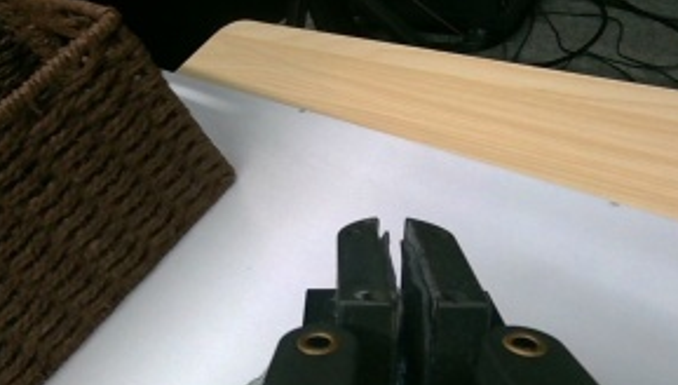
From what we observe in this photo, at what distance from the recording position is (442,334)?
74 mm

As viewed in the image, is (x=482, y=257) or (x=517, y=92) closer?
(x=482, y=257)

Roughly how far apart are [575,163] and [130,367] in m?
0.26

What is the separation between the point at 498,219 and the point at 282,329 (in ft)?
0.38

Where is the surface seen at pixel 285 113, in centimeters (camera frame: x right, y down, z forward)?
(-3.7, -5.3, 35.2)

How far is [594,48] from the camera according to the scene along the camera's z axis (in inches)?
49.44

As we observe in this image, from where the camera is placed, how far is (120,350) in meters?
0.27

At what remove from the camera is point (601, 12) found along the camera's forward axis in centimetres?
132.3

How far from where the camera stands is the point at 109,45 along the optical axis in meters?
0.24

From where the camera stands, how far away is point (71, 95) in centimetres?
23.5

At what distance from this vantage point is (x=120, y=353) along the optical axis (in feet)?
0.89

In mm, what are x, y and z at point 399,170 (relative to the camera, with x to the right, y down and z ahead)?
(34, -12, 284)

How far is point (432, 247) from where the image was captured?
9.3 centimetres

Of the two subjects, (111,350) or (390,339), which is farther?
(111,350)

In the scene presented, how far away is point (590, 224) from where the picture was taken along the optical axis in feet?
0.74

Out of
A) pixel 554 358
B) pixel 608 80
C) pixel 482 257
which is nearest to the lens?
pixel 554 358

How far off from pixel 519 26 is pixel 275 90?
1.17 meters

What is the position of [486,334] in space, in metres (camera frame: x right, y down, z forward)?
(0.021, 0.020, 0.072)

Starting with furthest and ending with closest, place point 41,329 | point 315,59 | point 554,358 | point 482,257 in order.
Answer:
point 315,59
point 41,329
point 482,257
point 554,358

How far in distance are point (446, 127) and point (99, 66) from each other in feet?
0.65

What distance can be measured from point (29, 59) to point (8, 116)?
269 mm

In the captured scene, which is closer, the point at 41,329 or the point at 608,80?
the point at 41,329

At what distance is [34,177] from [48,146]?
0.01 metres
